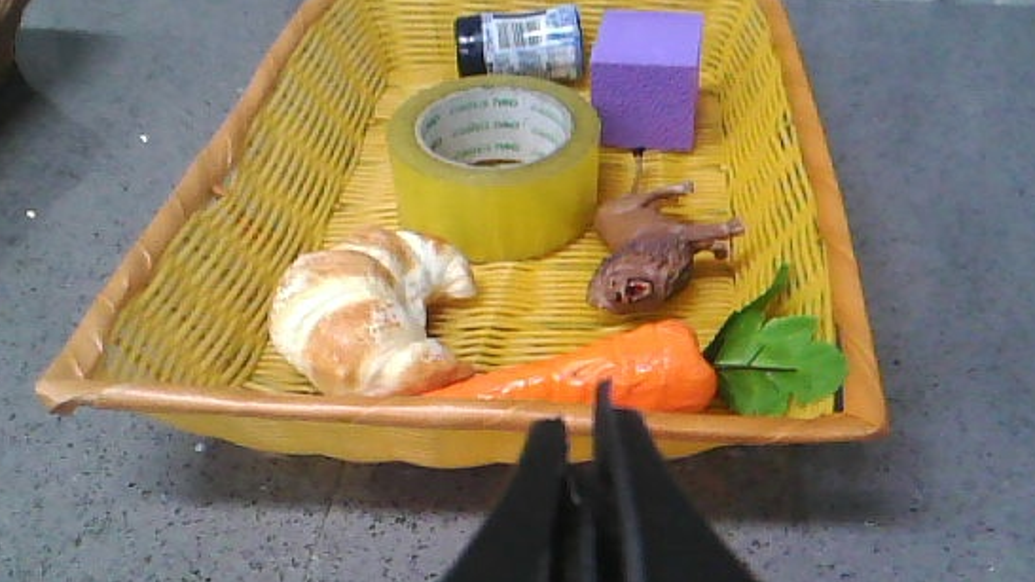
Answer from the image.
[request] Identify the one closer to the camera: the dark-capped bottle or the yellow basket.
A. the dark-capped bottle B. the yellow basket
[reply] B
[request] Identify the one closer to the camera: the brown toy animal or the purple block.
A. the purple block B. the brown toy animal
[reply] B
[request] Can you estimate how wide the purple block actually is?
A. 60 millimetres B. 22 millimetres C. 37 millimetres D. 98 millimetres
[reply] A
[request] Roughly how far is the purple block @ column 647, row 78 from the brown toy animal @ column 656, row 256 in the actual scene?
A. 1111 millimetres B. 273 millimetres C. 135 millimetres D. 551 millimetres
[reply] C
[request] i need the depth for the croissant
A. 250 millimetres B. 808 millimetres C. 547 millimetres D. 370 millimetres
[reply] D
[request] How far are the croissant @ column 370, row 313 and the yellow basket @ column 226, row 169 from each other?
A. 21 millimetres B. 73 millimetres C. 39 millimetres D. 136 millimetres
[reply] D
